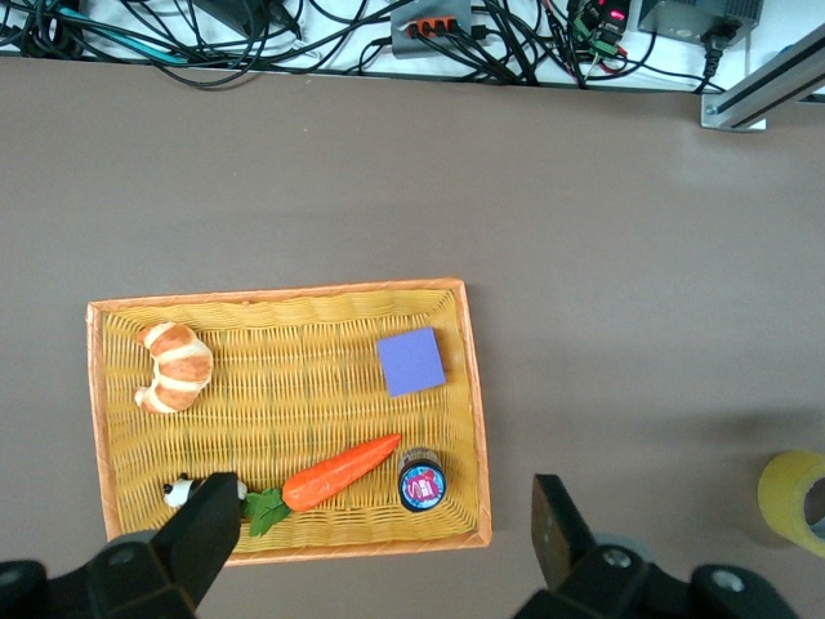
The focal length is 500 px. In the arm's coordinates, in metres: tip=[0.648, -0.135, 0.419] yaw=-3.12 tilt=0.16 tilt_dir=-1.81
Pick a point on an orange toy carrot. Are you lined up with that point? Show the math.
Orange toy carrot: at (307, 489)
Going straight down, the gripper lands at: (393, 397)
Error right in the picture ~ -0.094 m
Error up in the picture ~ -0.101 m
Picture right, in the arm's axes = (cos(yaw), sin(yaw)) = (cos(-3.12), sin(-3.12)) = (-1.000, -0.022)
Picture up, in the arm's axes = (-sin(yaw), cos(yaw)) = (0.022, -1.000)
Move = error right * picture right + error up * picture up = -0.094 * (-1.000, -0.022) + (-0.101) * (0.022, -1.000) = (0.092, 0.103) m
Target = tip + move = (0.648, -0.135) + (0.092, 0.103) = (0.740, -0.032) m
Distance to move = sqrt(0.092**2 + 0.103**2) = 0.138 m
Lined up (within 0.02 m)? 0.138 >= 0.02, so no
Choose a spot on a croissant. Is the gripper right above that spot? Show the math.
Croissant: at (182, 357)
Going straight down, the gripper lands at: (393, 397)
Error right in the picture ~ -0.223 m
Error up in the picture ~ 0.044 m
Picture right, in the arm's axes = (cos(yaw), sin(yaw)) = (cos(-3.12), sin(-3.12)) = (-1.000, -0.022)
Picture up, in the arm's axes = (-sin(yaw), cos(yaw)) = (0.022, -1.000)
Move = error right * picture right + error up * picture up = -0.223 * (-1.000, -0.022) + 0.044 * (0.022, -1.000) = (0.224, -0.039) m
Target = tip + move = (0.648, -0.135) + (0.224, -0.039) = (0.872, -0.174) m
Distance to move = sqrt(0.224**2 + (-0.039)**2) = 0.227 m
Lined up (within 0.02 m)? 0.227 >= 0.02, so no
